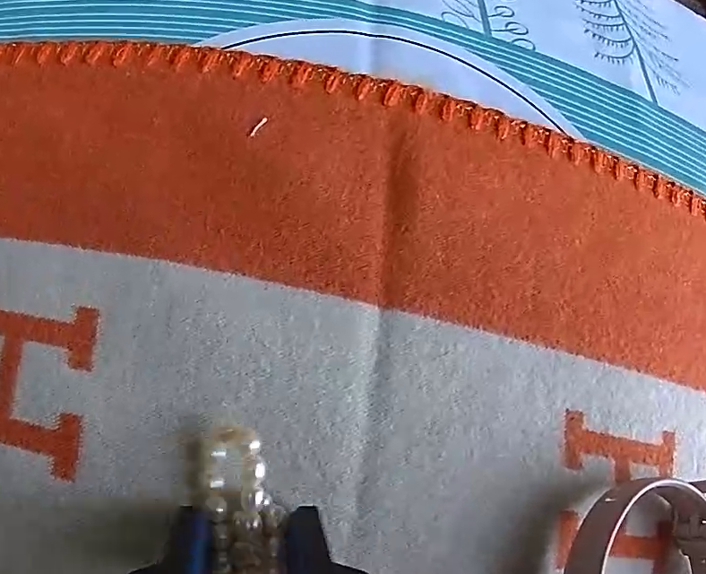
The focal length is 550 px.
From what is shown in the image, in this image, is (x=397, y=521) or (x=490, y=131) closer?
(x=397, y=521)

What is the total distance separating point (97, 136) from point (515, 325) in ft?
0.39

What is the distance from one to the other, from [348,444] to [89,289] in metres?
0.07

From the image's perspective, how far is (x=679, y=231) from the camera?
163mm

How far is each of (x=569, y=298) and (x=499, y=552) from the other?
2.67 inches

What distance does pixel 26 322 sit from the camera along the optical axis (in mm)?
111

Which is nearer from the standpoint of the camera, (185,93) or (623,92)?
(185,93)

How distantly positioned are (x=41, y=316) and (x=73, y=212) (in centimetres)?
2.8

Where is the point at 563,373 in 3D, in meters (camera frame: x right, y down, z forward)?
(0.055, 0.020, 0.134)

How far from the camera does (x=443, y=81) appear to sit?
0.16 metres

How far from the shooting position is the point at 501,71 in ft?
0.56

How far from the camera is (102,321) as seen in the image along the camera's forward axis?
115 millimetres

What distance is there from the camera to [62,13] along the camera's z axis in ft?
0.49

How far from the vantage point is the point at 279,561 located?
0.10 metres

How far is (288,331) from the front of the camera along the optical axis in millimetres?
123

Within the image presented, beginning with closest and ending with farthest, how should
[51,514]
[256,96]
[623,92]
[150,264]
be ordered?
1. [51,514]
2. [150,264]
3. [256,96]
4. [623,92]

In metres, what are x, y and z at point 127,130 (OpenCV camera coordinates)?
(-0.057, -0.044, 0.135)
